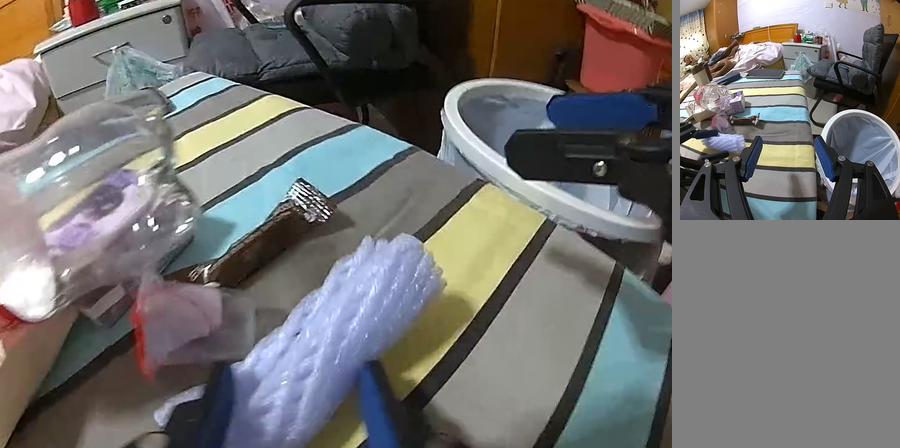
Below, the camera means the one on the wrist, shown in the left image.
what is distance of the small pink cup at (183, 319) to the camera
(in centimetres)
12.7 centimetres
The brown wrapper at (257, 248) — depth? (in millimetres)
170 millimetres
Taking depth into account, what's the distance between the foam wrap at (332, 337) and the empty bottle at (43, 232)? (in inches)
3.6 inches
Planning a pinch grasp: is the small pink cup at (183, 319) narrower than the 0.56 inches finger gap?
no
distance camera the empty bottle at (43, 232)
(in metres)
0.088 metres
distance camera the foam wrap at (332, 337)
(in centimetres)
11.4 centimetres
